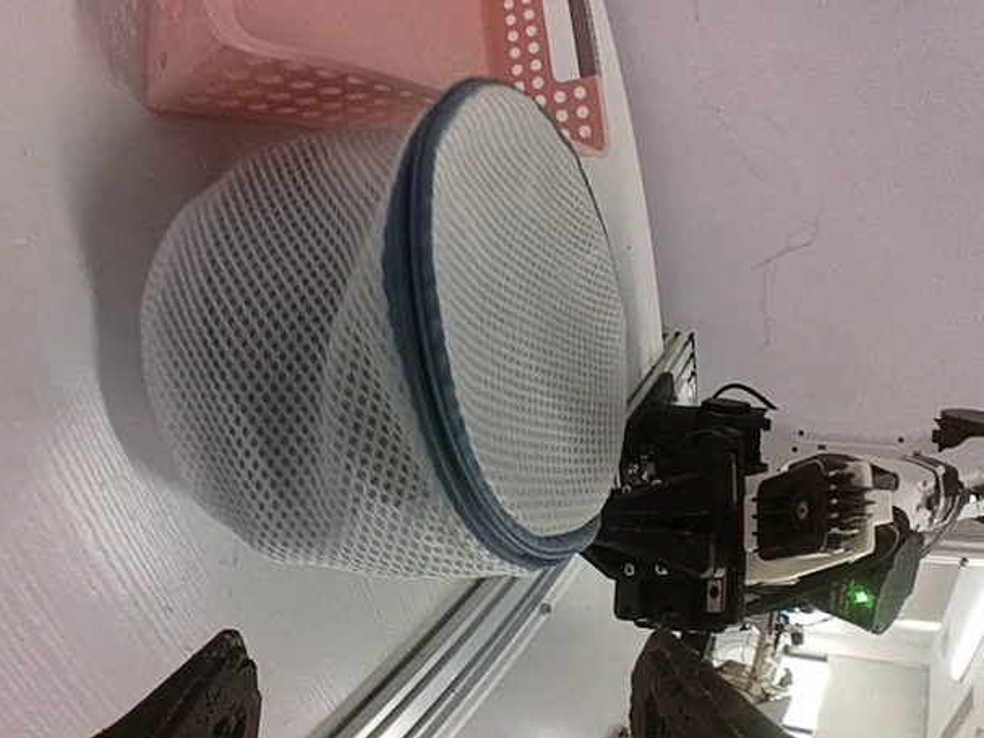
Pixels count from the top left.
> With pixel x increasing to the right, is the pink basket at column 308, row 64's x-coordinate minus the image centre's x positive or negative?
negative
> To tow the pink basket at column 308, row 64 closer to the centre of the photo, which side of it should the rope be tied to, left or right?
right
